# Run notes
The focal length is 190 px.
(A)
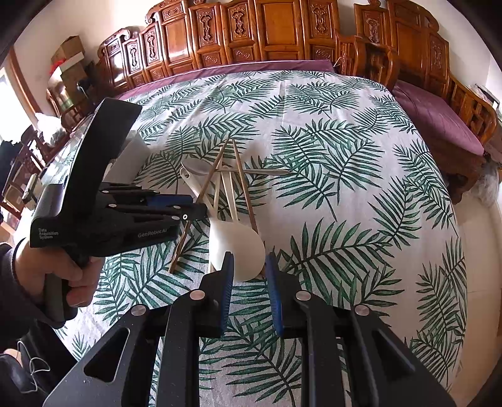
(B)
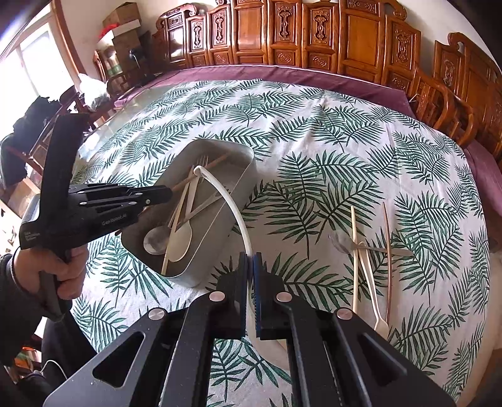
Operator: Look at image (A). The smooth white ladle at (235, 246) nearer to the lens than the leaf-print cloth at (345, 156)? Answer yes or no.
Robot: yes
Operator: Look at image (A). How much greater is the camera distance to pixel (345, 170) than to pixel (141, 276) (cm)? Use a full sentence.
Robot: The front-to-back separation from pixel (141, 276) back to pixel (345, 170) is 3.8 centimeters.
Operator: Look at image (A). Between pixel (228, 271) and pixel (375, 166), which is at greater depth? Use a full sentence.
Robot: Of pixel (228, 271) and pixel (375, 166), the camera is farther from pixel (375, 166).
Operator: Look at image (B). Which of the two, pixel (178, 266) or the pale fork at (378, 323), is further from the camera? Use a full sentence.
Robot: Between pixel (178, 266) and the pale fork at (378, 323), the more distant from the lens is pixel (178, 266).
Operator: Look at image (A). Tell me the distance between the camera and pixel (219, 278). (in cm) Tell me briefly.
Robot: The z-distance from the camera to pixel (219, 278) is 9.2 centimeters.
